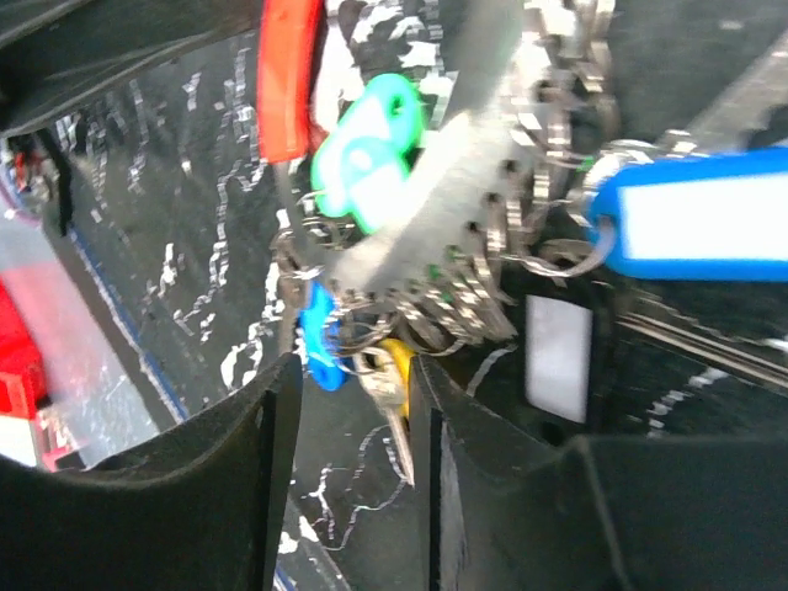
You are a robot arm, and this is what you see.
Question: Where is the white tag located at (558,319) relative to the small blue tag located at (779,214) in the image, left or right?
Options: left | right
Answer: left

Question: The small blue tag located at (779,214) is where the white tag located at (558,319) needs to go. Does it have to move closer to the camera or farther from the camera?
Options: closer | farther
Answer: closer

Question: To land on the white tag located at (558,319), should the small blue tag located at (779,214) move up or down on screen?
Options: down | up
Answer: down

